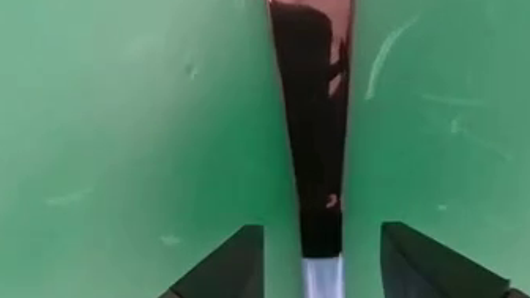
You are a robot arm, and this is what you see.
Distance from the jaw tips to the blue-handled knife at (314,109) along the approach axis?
0.012 m
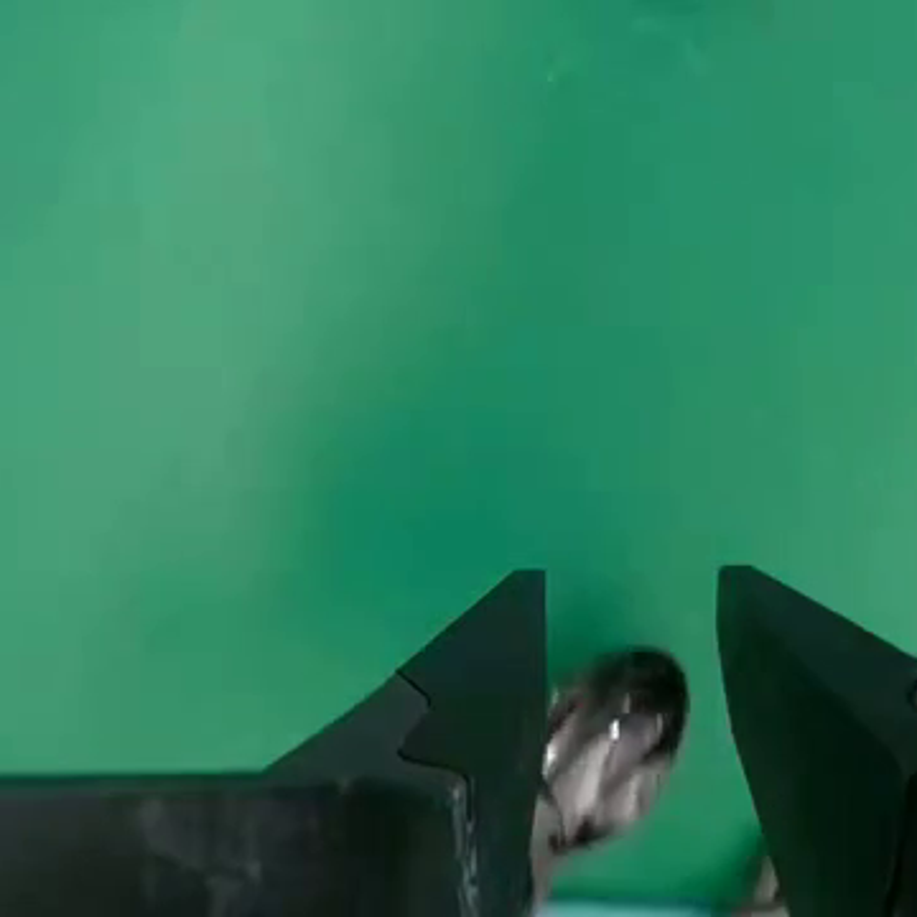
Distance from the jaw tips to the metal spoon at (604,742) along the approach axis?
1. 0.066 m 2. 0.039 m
2
